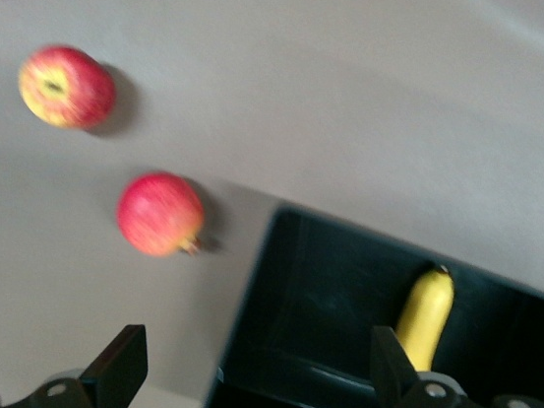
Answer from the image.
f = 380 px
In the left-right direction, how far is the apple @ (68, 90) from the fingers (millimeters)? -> Roughly 173 millimeters to the left.
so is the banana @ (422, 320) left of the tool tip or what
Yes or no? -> No
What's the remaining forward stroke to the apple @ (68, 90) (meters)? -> Something like 0.172 meters.
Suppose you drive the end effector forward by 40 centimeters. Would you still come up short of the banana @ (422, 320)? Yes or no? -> No
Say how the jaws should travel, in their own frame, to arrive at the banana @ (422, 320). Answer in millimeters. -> Move the gripper 152 millimeters to the right, 77 millimeters down and 215 millimeters forward.
